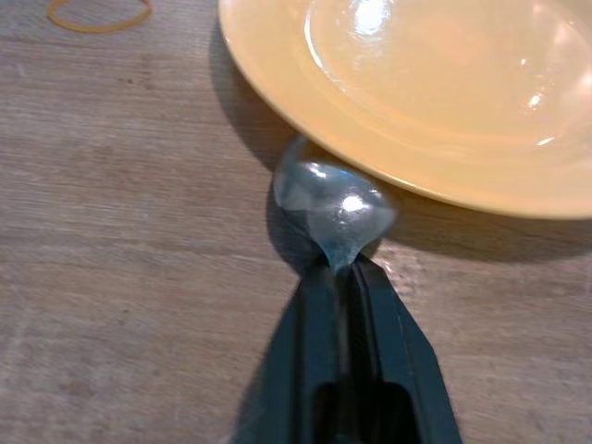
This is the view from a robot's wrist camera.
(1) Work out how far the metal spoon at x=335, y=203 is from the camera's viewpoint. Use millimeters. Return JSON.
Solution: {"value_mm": 104}
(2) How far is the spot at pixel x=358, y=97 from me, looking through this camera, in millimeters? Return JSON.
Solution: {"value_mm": 135}
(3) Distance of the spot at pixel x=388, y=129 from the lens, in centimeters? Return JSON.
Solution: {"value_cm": 12.7}
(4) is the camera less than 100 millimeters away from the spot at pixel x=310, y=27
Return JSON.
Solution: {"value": false}
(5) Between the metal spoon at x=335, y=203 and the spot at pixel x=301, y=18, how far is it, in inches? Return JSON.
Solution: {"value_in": 3.8}
